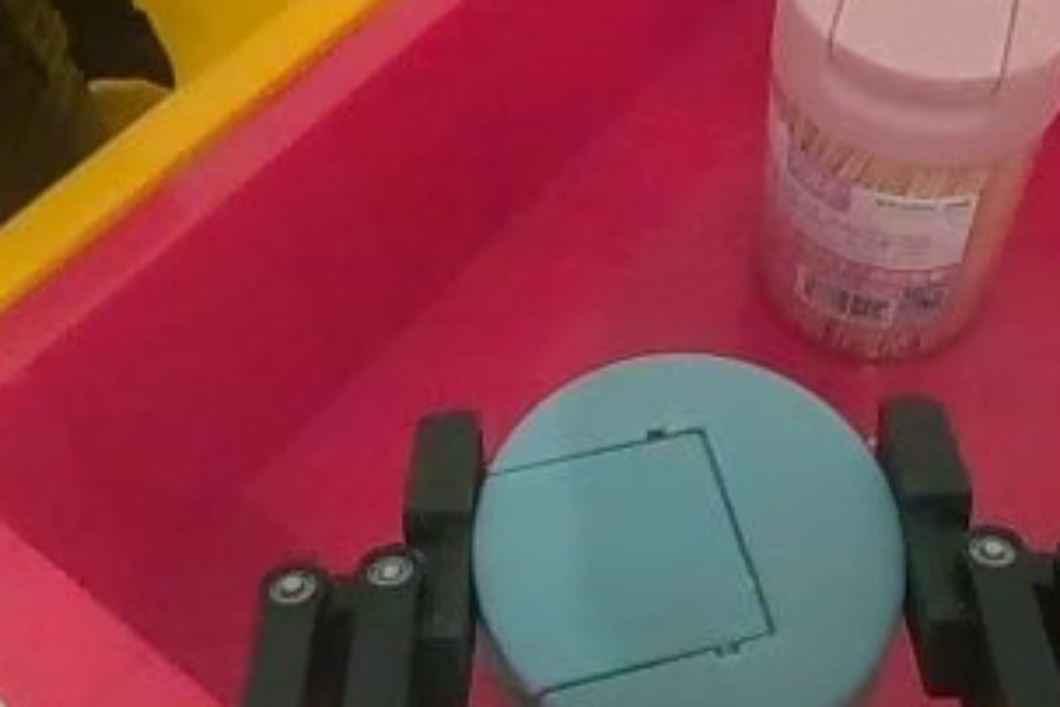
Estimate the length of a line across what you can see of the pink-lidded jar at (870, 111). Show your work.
Real span ≈ 4.4 cm
Opposite edges: (771, 97), (1041, 136)
Apparent span = √((1041 − 771)² + (136 − 97)²) = 273 px
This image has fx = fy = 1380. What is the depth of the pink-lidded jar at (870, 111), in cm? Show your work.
Distance = focal length × real span ÷ apparent span = 1380 × 4.4 ÷ 273 = 22.2 cm
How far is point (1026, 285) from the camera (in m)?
0.278
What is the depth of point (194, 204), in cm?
20.5
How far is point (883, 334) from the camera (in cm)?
25.8
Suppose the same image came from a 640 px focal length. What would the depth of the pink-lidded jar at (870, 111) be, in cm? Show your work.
Distance = focal length × real span ÷ apparent span = 640 × 4.4 ÷ 273 = 10.3 cm
